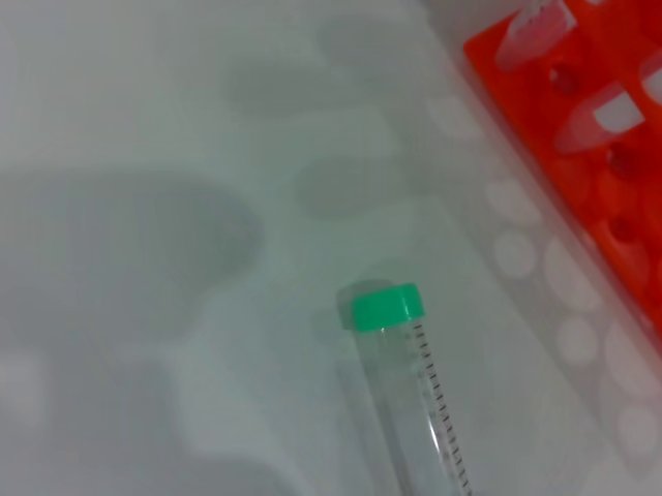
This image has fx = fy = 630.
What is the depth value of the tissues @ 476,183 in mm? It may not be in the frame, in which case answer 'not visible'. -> not visible
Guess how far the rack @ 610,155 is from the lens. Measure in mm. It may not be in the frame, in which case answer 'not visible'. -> 219 millimetres
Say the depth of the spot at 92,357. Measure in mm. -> 160 millimetres
